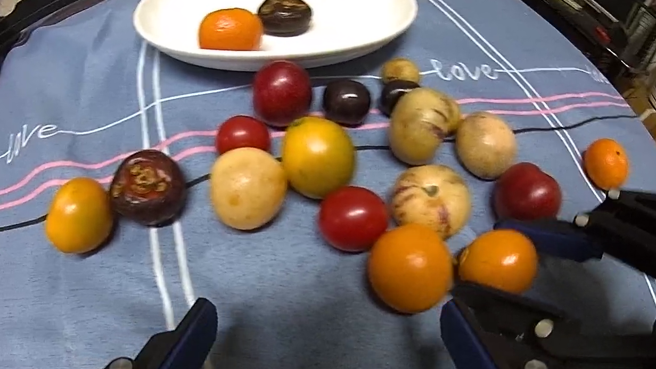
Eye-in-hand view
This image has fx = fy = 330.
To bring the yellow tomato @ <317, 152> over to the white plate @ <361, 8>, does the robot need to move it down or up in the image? Up.
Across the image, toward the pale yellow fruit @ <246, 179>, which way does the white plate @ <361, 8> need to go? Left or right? Left.
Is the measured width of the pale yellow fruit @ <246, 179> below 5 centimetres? Yes.
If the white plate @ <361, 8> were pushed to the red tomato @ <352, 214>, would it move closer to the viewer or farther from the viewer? Closer.
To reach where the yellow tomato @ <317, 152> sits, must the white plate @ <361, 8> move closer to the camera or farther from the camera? Closer.
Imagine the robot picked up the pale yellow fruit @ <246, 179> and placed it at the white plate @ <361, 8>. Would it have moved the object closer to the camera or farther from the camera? Farther.
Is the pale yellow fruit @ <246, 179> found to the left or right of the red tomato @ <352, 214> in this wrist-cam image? Left.
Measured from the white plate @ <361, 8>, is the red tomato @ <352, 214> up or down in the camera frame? Down.
